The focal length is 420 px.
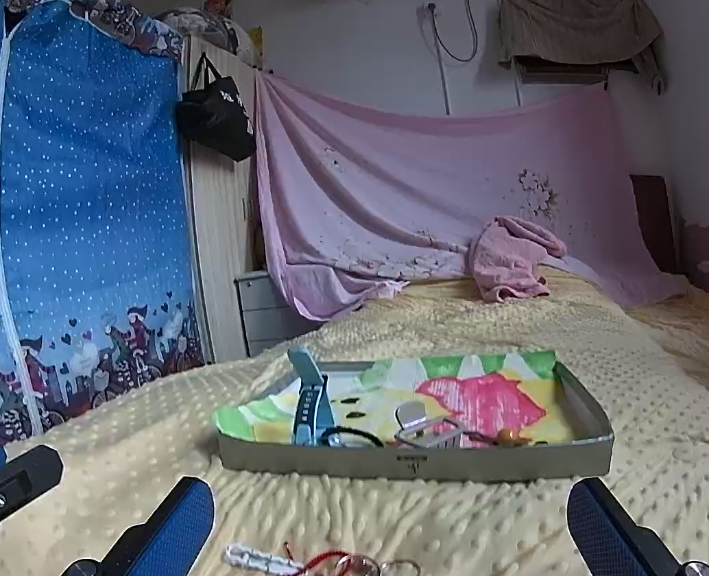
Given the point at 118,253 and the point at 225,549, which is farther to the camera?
the point at 118,253

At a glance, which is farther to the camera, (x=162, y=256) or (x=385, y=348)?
(x=162, y=256)

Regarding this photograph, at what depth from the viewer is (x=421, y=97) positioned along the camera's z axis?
1871 millimetres

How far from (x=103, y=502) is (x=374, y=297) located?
1.21 meters

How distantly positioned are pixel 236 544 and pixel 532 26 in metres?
2.11

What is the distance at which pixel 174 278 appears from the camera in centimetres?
124.6

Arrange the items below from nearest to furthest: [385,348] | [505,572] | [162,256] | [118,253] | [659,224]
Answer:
1. [505,572]
2. [385,348]
3. [118,253]
4. [162,256]
5. [659,224]

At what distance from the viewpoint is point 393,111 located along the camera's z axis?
1.91 meters

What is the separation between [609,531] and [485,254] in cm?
138.7

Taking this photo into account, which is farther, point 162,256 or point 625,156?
point 625,156

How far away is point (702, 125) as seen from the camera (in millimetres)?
1142

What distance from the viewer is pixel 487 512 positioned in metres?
0.24

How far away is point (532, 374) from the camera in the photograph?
1.590ft

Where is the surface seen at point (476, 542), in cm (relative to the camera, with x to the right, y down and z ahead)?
(7.4, 15.4, 21.5)

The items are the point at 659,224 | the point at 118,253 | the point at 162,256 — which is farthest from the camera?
the point at 659,224

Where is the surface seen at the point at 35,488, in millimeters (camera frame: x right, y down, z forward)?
(-130, 71, 118)

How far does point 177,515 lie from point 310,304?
1487 mm

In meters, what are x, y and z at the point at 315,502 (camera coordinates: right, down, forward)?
(-0.031, 0.155, 0.279)

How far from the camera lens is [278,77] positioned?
79.44 inches

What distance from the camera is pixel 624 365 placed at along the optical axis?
1.684ft

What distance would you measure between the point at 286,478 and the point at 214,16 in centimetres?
201.0

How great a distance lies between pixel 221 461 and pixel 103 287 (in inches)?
33.11

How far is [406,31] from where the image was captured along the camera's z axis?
1.86 m
